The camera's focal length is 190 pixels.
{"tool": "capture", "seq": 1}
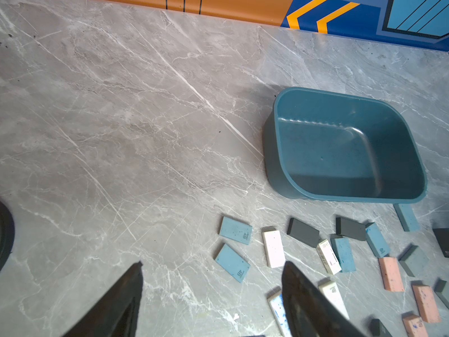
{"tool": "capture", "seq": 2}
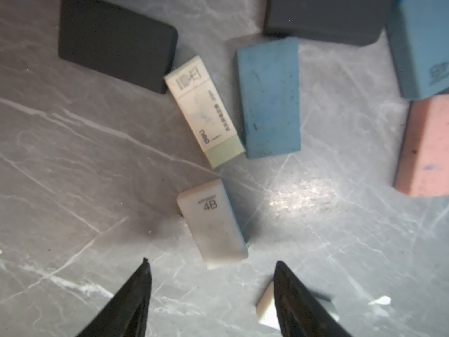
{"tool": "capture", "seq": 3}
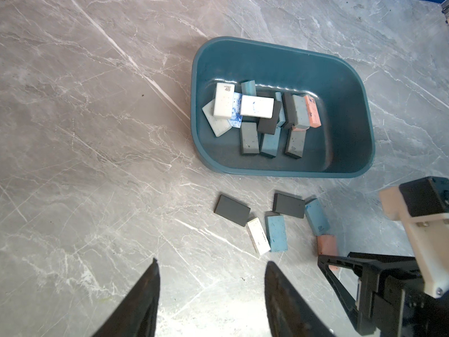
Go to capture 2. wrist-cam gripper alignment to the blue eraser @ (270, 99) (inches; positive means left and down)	[-1, -3]
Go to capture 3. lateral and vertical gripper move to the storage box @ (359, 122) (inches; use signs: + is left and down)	[-8, -1]
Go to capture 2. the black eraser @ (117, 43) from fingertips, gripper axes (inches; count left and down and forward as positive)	[+2, -4, +1]
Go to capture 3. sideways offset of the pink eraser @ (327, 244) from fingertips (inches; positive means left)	-6
